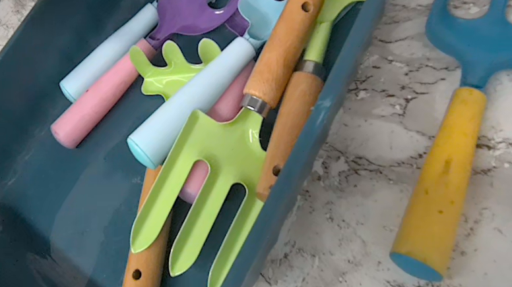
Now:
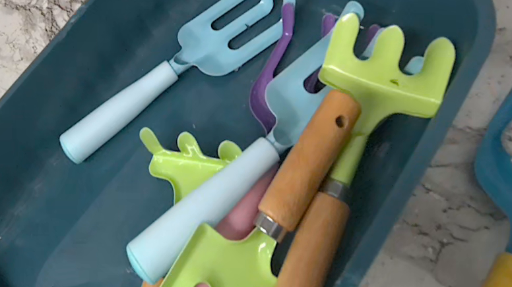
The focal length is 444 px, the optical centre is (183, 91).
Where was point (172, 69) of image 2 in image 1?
[155, 9]
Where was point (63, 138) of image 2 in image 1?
[62, 83]
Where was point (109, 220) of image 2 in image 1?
[113, 147]
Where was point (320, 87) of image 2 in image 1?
out of view
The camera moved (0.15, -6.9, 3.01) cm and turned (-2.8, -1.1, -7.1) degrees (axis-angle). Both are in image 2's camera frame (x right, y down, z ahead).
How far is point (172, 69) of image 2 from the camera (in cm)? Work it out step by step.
Same point in image 1: (155, 9)
Lens distortion: small, but non-square pixels can throw off triangulation
Estimated depth ≈ 34.4 cm
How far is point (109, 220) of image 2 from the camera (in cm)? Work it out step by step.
Same point in image 1: (113, 147)
Lens distortion: small, but non-square pixels can throw off triangulation
Estimated depth ≈ 31.6 cm
